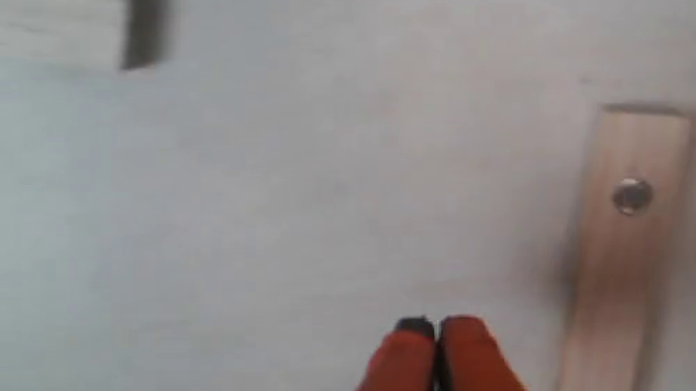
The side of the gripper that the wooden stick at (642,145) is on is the right.
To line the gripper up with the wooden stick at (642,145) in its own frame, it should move 45 mm to the right and 27 mm up.
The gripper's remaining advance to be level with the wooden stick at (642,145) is 44 mm.
